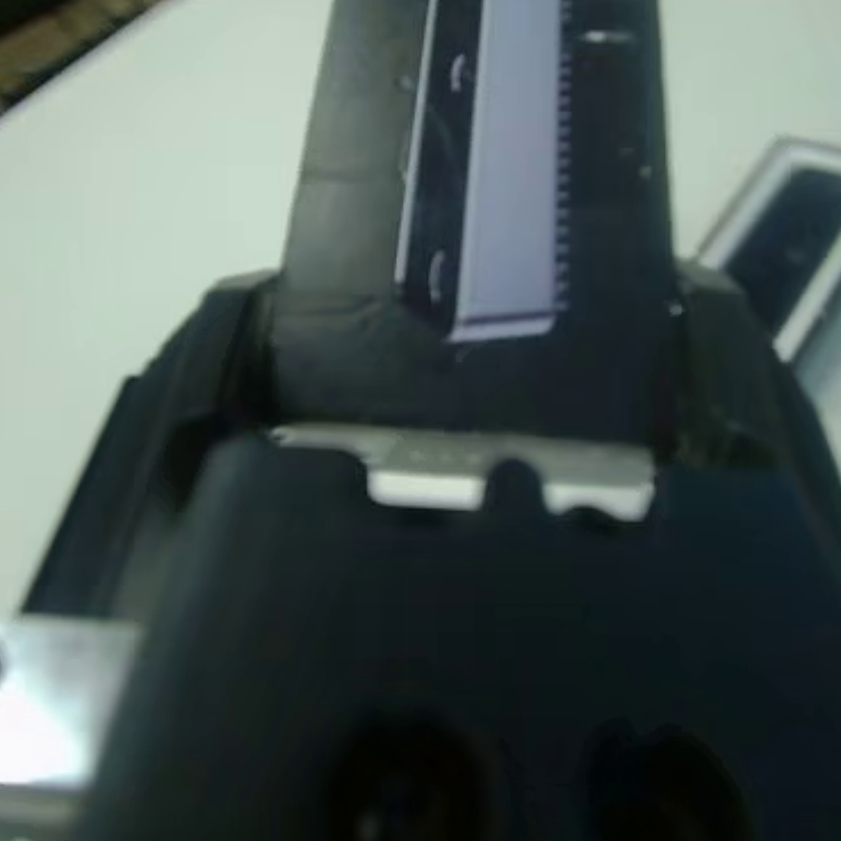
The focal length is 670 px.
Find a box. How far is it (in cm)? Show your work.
Position in the image: (482, 279)
Edges: (308, 133), (665, 152)
Size in the image = sqrt((665 - 308)^2 + (152 - 133)^2) = 358 px
Actual size: about 5.7 cm
Depth = focal length * actual size / size in the image = 670 * 5.7 / 358 = 10.7 cm
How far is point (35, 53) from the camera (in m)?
2.317
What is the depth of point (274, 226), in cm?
36.0
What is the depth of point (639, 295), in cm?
9.6
